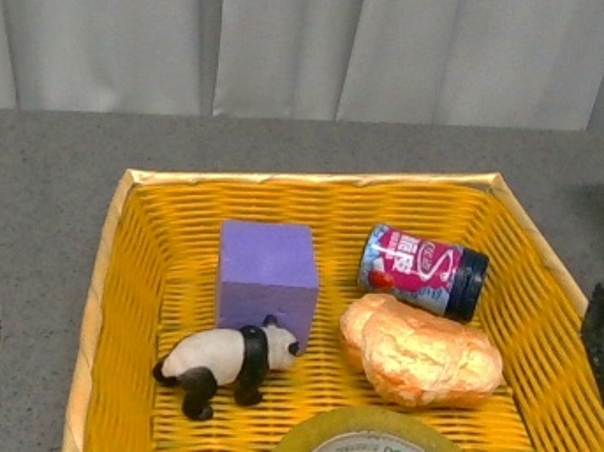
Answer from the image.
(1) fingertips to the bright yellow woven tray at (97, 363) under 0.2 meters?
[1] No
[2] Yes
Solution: [1] No
